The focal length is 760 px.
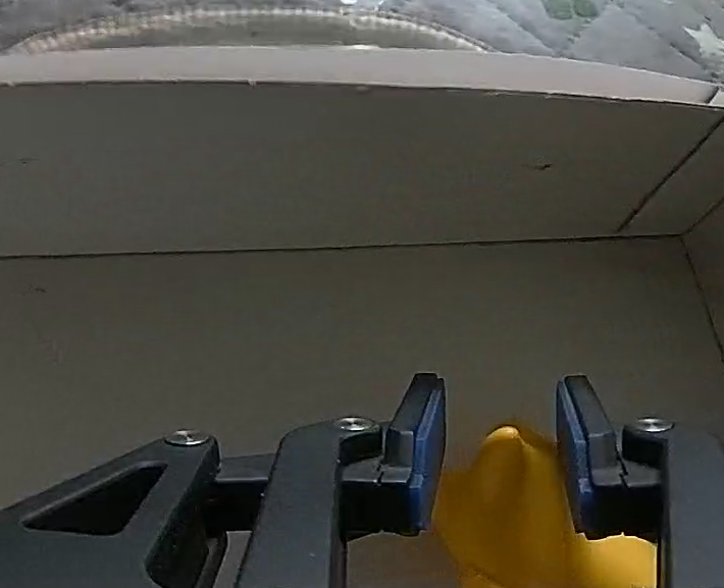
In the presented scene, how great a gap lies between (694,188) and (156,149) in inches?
6.06

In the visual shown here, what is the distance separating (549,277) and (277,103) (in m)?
0.105

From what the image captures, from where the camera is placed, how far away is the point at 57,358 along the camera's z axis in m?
0.183

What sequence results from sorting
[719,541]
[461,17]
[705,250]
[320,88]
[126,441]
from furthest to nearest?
[461,17], [705,250], [126,441], [320,88], [719,541]

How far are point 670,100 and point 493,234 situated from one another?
0.067 m

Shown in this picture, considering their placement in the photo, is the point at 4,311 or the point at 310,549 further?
the point at 4,311

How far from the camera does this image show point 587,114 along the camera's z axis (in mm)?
176

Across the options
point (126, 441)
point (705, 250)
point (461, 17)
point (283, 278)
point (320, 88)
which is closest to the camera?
point (320, 88)

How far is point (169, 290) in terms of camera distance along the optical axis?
197 millimetres

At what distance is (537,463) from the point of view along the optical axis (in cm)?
14.2

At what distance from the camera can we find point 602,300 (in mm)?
223

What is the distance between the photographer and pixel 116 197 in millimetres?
176

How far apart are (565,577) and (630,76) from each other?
0.120 m

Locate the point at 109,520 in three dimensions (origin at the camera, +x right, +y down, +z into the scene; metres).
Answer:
(-0.032, 0.028, 0.087)

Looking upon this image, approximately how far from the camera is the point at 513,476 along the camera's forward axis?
0.143 meters

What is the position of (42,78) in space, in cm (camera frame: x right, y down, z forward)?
(-6.5, -4.0, 13.8)

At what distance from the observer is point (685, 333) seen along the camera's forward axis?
22.4cm

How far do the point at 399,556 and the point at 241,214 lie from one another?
93mm

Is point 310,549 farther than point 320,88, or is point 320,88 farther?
point 320,88

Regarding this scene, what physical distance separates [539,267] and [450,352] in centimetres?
4.2

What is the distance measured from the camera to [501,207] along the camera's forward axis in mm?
208

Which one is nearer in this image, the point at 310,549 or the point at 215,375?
the point at 310,549

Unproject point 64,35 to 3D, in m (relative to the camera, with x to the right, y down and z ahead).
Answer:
(-0.102, -0.082, 0.230)
